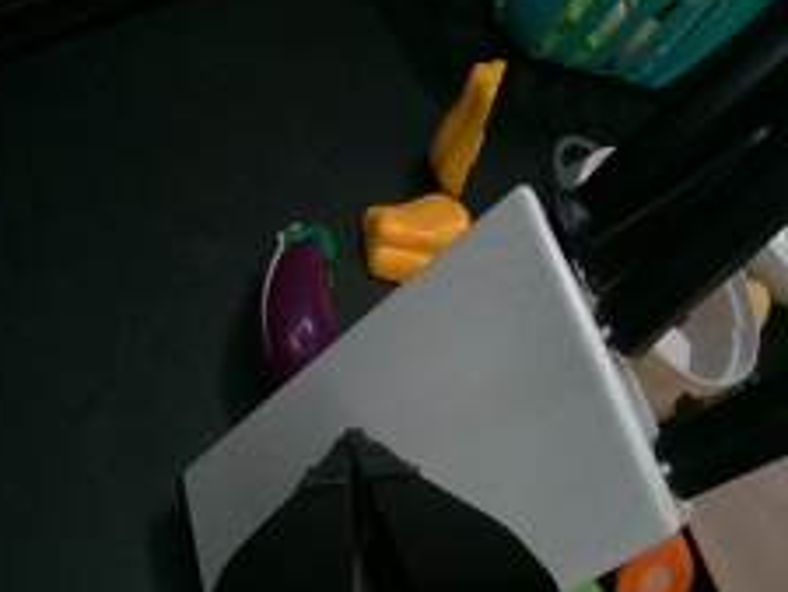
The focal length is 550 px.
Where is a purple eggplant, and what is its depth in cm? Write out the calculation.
Pixel: (299, 327)
Edges: (260, 306), (330, 306)
Size in pixels = 330 - 260 = 70 px
Actual size ~ 3.0 cm
Distance = focal length * actual size / size in pixels = 550 * 3.0 / 70 = 23.6 cm
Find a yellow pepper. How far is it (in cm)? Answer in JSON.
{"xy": [401, 239], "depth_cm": 28.6}
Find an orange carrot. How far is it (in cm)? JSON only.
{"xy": [653, 583], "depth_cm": 24.3}
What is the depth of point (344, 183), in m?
0.31
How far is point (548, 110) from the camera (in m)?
0.40
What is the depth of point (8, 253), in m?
0.23
